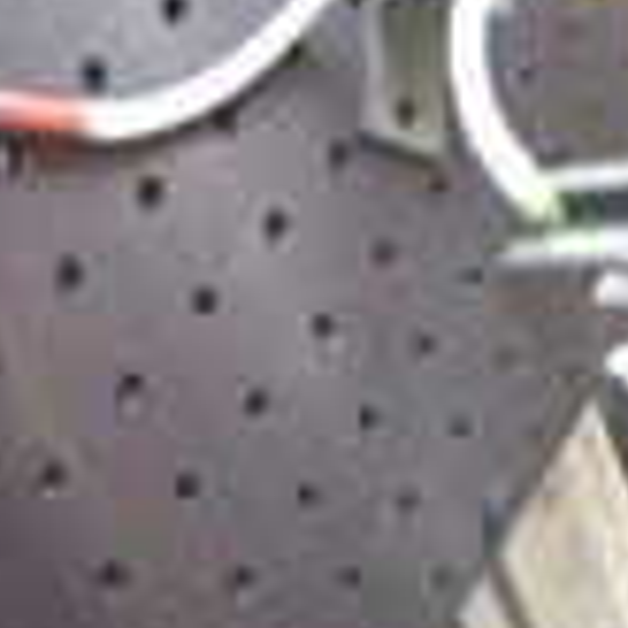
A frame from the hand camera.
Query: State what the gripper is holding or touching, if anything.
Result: Nothing that can be clearly seen
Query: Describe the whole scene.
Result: A dark, perforated panel fills most of the blurry view, with a white and reddish-orange cable or tube curving across the upper left. Another white one with a green end comes down at the upper right, near some grey metal-looking parts. A light beige, wood-like surface shows in the lower right corner.
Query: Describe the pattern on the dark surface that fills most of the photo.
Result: It is covered with small, dark round holes arranged in a regular grid.
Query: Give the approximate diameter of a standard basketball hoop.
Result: About 46 cm (18 inches)
Query: In the actual world, the spot at x=486, y=302 is how far from the spot at x=417, y=19? No need to be exact.
Result: ~7 cm
Query: Give me the range from the camera to the spot at x=417, y=19. No need to be exact.
Result: ~22 cm
Query: Depth ordering question: the spot at x=271, y=555 in front of the spot at x=57, y=555 relative to the camera?
Result: no
